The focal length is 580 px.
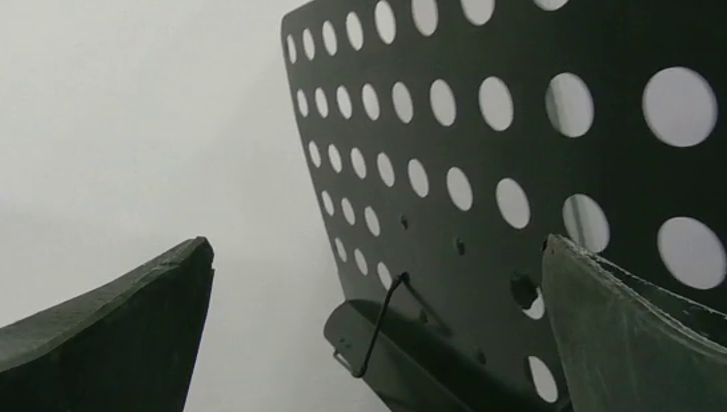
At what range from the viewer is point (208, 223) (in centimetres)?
75.9

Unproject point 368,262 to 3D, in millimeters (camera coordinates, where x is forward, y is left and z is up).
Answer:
(443, -4, -42)

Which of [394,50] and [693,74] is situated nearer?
[693,74]

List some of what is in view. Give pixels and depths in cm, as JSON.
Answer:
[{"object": "black perforated metal stand", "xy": [565, 127], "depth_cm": 19.6}]

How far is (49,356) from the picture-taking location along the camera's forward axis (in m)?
0.080

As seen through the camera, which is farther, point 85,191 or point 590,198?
point 85,191

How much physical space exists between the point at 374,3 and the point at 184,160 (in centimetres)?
49.9

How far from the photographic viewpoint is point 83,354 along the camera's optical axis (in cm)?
8.8

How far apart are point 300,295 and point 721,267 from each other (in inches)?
26.52

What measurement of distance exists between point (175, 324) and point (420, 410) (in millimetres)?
265

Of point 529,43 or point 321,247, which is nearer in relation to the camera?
point 529,43

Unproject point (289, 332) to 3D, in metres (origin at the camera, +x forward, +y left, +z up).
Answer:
(0.808, 0.102, -0.175)

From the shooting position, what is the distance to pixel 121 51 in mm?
700

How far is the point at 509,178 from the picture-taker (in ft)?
0.780

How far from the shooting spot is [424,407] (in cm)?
35.8

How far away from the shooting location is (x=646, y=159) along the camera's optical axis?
0.168 metres

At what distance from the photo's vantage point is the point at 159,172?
2.417ft

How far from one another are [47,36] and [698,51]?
2.414ft
